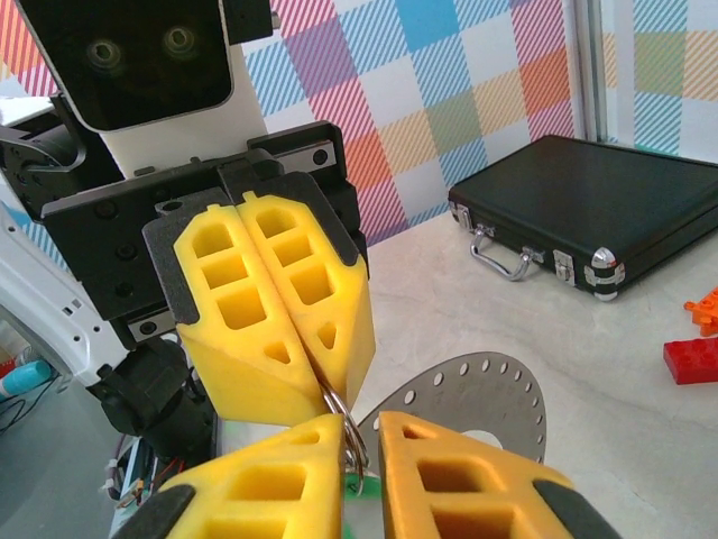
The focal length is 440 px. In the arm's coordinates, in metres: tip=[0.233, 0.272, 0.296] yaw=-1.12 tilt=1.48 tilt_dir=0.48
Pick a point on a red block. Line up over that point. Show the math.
Red block: at (696, 359)
Spot straight below the gripper: below the image
Error right in the image ≈ 0.212 m
Error up in the image ≈ 0.210 m
Image right, in the arm's axes = (cos(yaw), sin(yaw)) = (cos(-1.12), sin(-1.12)) = (0.436, -0.900)
Image up, in the arm's axes = (-sin(yaw), cos(yaw)) = (0.900, 0.436)
Move = error right × image right + error up × image up = 0.212 × (0.436, -0.900) + 0.210 × (0.900, 0.436) = (0.281, -0.099) m
New position = tip + move = (0.233, 0.272) + (0.281, -0.099) = (0.514, 0.173) m
Length of the move = √(0.281² + (-0.099)²) = 0.298 m
Lined up already (within 0.02 m)? 0.298 ≥ 0.02, so no
